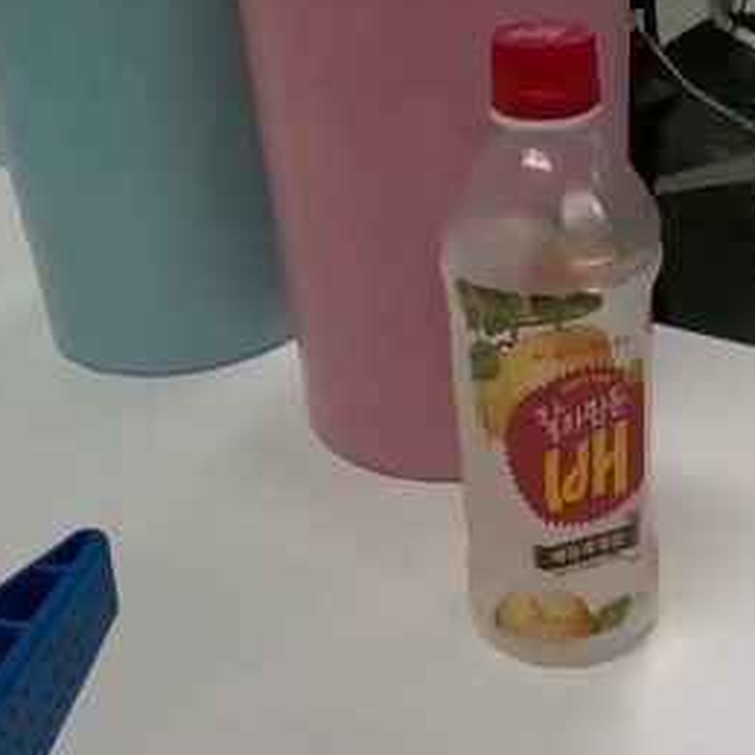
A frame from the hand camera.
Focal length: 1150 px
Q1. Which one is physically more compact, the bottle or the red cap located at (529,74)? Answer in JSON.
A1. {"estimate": "red cap"}

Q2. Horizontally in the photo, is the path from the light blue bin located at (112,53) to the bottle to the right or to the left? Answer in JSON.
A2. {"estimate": "right"}

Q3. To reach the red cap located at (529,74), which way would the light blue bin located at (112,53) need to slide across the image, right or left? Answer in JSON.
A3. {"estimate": "right"}

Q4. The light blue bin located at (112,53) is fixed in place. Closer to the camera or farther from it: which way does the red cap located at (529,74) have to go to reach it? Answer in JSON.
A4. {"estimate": "farther"}

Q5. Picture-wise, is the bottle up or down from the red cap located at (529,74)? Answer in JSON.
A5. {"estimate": "down"}

